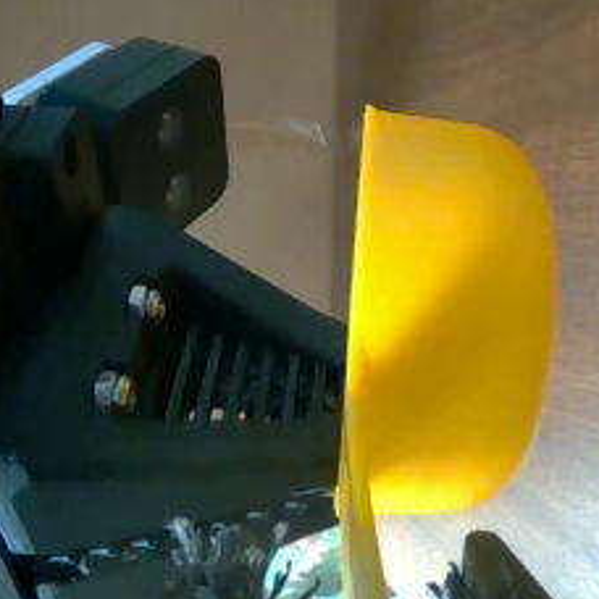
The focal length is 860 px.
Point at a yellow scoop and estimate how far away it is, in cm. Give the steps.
Pixel: (458, 266)
Edge pixels: (348, 417), (534, 430)
Size in the image = √((534 - 348)² + (430 - 417)²) = 186 px
Real size ≈ 2.6 cm
Depth = focal length · real size / size in the image = 860 · 2.6 / 186 = 12.0 cm
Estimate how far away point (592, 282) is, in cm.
38.6
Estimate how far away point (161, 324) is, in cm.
15.1
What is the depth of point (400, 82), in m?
0.67
